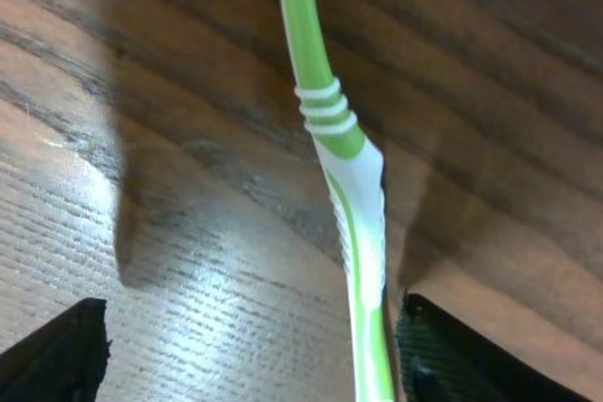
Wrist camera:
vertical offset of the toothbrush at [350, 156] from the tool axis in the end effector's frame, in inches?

The gripper should go 1.4 in up.

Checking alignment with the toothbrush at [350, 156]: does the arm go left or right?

The toothbrush at [350, 156]? right.

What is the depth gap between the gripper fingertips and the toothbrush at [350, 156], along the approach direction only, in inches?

0.4 in or so.

